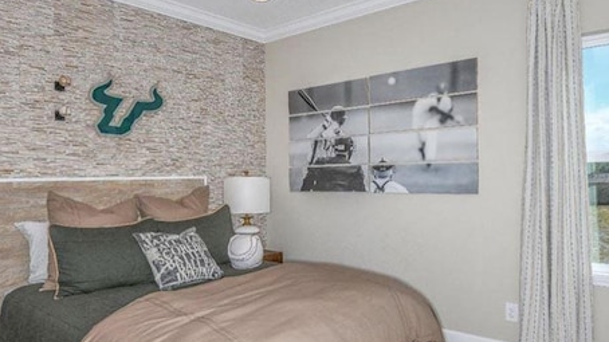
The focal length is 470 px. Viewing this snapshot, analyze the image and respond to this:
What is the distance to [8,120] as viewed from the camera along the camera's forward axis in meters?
2.97

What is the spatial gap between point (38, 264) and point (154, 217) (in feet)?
2.50

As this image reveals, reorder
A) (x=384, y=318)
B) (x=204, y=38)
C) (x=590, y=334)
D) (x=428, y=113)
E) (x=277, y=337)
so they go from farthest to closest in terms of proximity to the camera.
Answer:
(x=204, y=38), (x=428, y=113), (x=590, y=334), (x=384, y=318), (x=277, y=337)

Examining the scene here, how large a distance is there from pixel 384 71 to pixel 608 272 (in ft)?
6.89

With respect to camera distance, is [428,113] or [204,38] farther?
[204,38]

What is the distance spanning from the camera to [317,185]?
13.8ft

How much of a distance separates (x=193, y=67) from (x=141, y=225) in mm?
1668

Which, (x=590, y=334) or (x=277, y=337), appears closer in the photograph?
(x=277, y=337)

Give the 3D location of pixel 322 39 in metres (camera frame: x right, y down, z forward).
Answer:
(0.16, -1.17, 4.23)

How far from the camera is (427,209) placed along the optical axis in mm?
3550

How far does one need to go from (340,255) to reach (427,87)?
158cm

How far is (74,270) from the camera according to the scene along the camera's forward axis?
8.34 feet

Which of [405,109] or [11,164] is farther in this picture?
[405,109]

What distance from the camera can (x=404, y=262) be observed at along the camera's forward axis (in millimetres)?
3667

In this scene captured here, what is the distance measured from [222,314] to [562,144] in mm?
2269

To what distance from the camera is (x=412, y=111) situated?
362 cm

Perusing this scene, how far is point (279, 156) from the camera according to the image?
4572 millimetres

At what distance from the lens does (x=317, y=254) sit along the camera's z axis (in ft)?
13.9

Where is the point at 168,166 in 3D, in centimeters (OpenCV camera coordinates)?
(-113, -3, 385)

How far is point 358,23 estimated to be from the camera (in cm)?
397

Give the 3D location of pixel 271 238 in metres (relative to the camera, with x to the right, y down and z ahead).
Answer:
(-0.33, 0.67, 4.61)

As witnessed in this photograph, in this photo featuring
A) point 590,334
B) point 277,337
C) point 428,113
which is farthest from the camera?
point 428,113

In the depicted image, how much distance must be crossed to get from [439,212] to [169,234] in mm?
1947
